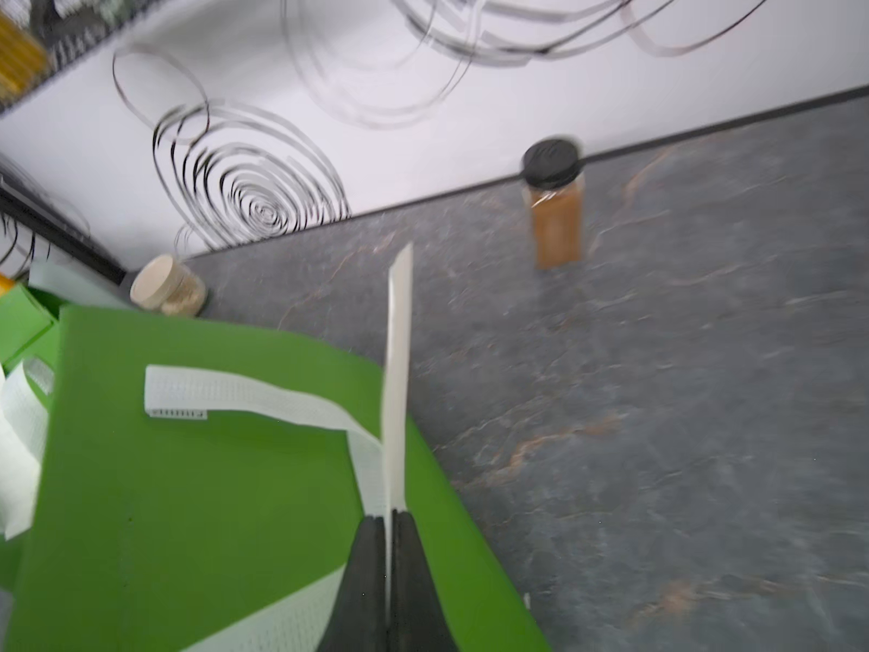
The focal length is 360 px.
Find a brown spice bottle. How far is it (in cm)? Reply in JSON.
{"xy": [556, 220], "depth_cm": 30.2}
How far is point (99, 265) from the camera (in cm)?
75.6
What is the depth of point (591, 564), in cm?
23.8
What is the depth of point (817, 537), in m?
0.20
